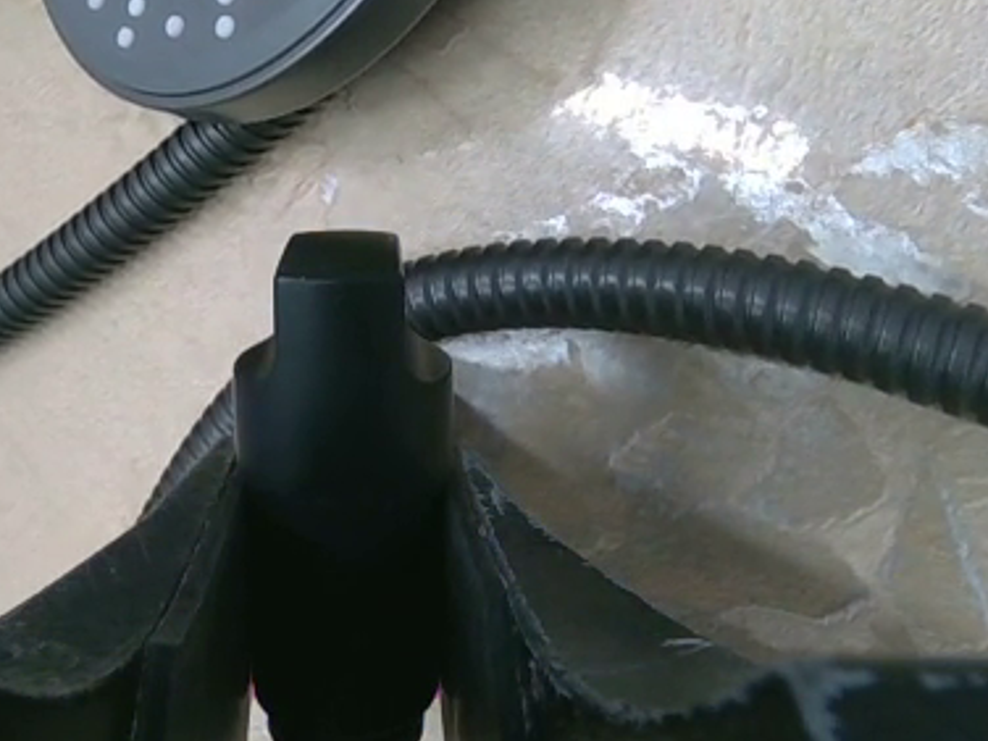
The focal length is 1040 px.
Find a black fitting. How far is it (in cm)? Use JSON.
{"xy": [345, 398], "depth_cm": 10.9}
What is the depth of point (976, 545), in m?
0.130
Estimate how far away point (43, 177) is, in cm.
23.3
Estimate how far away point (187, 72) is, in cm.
16.2
